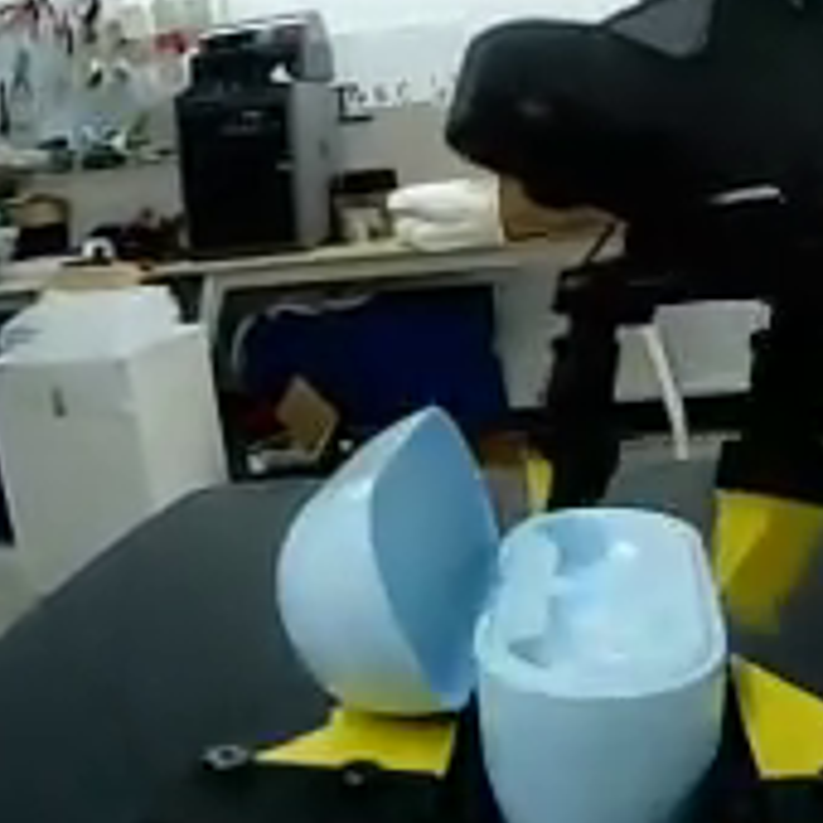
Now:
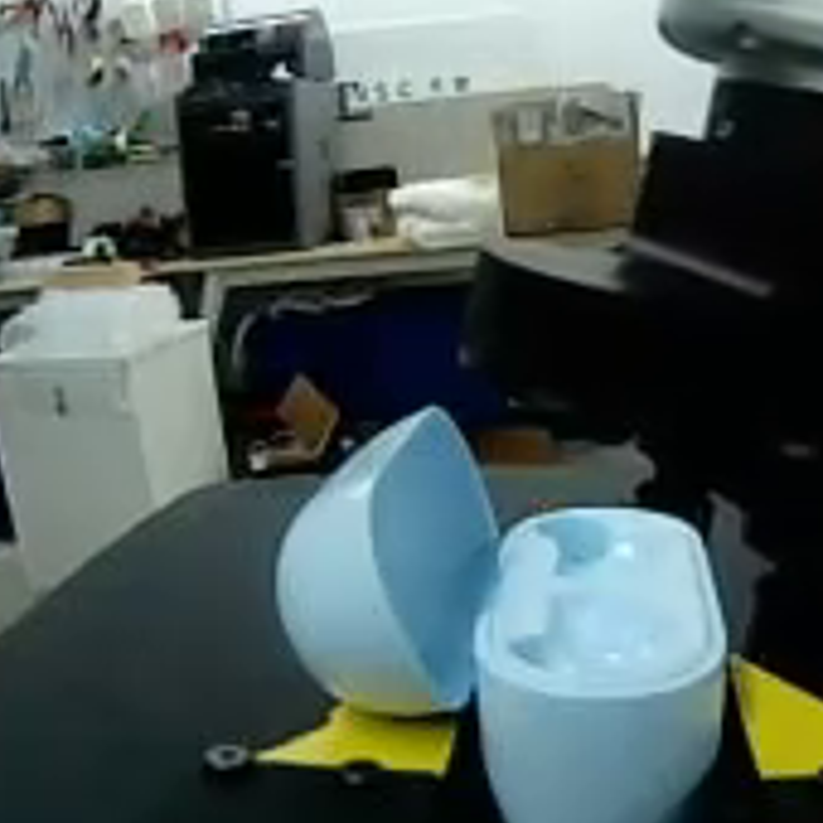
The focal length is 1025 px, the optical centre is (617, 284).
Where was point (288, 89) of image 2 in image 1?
[286, 91]
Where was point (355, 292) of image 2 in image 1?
[355, 294]
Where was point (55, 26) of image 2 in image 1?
[54, 28]
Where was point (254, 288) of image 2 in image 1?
[253, 289]
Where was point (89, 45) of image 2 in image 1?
[87, 47]
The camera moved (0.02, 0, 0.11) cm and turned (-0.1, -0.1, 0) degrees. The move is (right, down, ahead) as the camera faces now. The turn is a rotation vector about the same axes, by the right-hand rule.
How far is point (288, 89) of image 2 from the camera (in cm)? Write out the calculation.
In image 1: (286, 91)
Lens distortion: too large to triangulate
Estimated depth ≈ 260.6 cm
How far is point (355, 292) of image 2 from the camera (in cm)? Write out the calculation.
In image 1: (355, 294)
Lens distortion: small
Corrected for the turn = (355, 294) rotated by (0.1, 0.1, 0) degrees = (357, 292)
Disparity in x = 357 - 355 = 2 px, too small to triangulate
Estimated depth ≈ 282.8 cm
